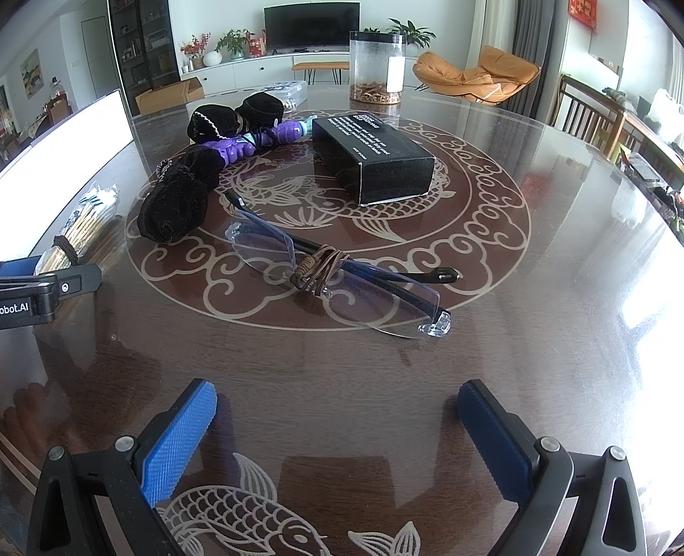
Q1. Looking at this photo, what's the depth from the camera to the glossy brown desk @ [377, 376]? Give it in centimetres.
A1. around 11.5 cm

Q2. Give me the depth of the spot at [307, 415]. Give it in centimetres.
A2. around 10.4 cm

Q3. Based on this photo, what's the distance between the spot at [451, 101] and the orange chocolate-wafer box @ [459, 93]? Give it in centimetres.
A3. not in the image

